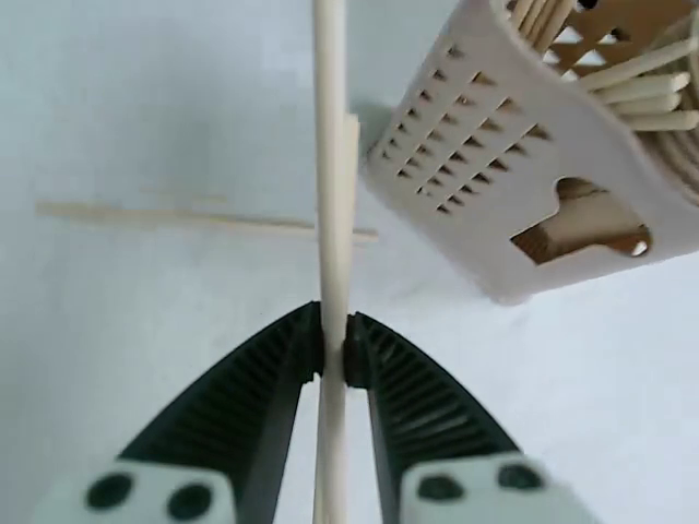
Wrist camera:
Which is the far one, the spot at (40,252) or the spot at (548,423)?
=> Of the spot at (40,252) and the spot at (548,423), the one farther from the camera is the spot at (548,423).
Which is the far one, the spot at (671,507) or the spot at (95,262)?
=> Of the spot at (671,507) and the spot at (95,262), the one farther from the camera is the spot at (671,507).
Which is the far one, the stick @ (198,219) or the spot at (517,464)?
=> Of the stick @ (198,219) and the spot at (517,464), the one farther from the camera is the stick @ (198,219).
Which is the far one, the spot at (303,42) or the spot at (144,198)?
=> Of the spot at (303,42) and the spot at (144,198), the one farther from the camera is the spot at (303,42).
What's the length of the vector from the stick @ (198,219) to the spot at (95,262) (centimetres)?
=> Taking depth into account, the stick @ (198,219) and the spot at (95,262) are 5.7 cm apart.
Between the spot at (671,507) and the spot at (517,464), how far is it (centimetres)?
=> The segment joining the spot at (517,464) and the spot at (671,507) has a length of 31.7 cm.
